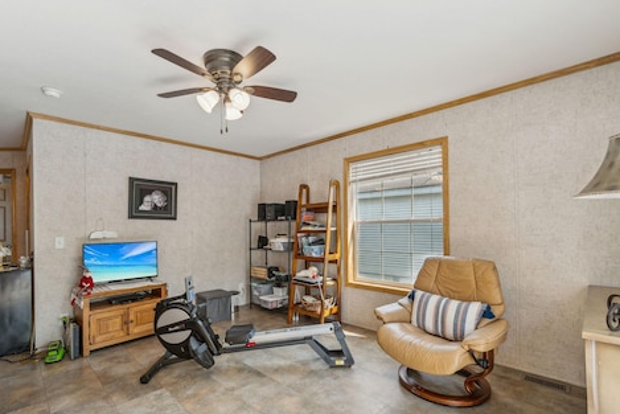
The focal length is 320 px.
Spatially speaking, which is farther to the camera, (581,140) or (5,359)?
(5,359)

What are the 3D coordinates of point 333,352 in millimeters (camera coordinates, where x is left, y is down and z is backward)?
(-222, 1383, -2945)

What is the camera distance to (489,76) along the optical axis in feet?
8.77

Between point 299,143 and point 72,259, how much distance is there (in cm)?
312

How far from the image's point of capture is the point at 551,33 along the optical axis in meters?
2.12

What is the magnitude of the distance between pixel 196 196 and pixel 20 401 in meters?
2.87

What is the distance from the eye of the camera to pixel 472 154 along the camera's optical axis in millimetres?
3055

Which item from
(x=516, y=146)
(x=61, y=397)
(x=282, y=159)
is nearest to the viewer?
(x=61, y=397)

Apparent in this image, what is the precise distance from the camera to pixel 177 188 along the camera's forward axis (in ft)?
14.4

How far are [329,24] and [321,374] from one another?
2.62 m

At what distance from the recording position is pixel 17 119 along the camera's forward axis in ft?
11.3

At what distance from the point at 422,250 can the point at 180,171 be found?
131 inches

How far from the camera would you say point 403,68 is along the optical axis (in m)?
2.52

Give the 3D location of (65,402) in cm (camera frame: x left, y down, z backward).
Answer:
(180, 144, -223)

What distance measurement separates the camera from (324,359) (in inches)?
111

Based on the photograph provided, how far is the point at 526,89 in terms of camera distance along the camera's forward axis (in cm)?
277

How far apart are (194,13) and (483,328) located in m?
2.77

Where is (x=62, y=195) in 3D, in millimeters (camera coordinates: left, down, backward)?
(2686, -120, -3402)

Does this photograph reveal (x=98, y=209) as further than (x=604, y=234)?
Yes

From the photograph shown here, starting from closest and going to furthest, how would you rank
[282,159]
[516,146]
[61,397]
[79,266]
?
[61,397] < [516,146] < [79,266] < [282,159]

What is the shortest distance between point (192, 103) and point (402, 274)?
288cm

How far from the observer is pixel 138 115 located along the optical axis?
11.2 feet

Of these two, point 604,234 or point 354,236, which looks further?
point 354,236
